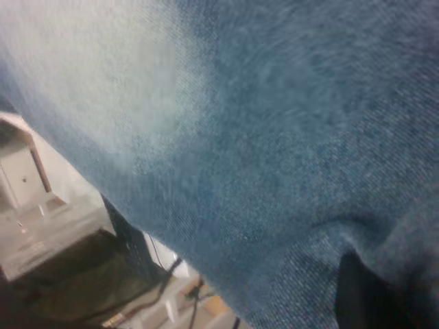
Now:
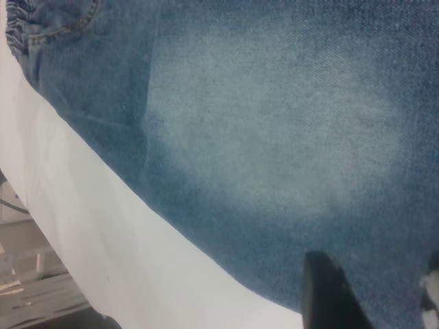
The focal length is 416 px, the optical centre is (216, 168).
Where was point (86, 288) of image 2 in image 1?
out of view
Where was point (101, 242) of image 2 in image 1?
out of view
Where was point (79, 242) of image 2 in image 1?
out of view
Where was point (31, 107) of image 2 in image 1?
out of view
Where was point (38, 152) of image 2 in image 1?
out of view
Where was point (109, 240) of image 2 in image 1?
out of view
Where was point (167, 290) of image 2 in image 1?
out of view
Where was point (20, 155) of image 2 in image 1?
out of view
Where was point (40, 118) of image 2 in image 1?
out of view
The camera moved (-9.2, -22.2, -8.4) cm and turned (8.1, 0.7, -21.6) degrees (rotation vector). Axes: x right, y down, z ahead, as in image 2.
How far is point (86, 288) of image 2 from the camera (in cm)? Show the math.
Match in image 1: out of view, so can't triangulate
Depth ≈ 47.0 cm
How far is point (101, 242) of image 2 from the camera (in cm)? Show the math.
Match in image 1: out of view, so can't triangulate
Depth ≈ 42.7 cm
